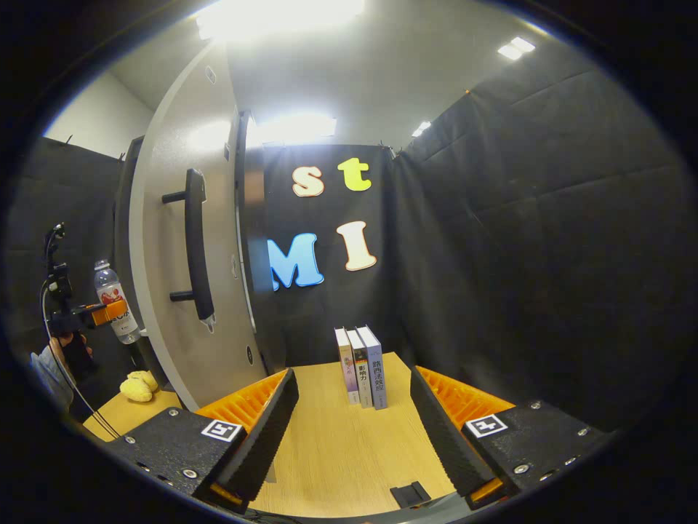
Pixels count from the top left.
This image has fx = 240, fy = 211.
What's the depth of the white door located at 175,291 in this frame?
14.6 centimetres

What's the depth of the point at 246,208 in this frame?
45.1 centimetres

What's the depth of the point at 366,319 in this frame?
103.8 centimetres

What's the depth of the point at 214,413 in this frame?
7.3 centimetres

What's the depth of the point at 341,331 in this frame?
59.9 centimetres

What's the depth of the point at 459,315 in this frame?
78.2 centimetres

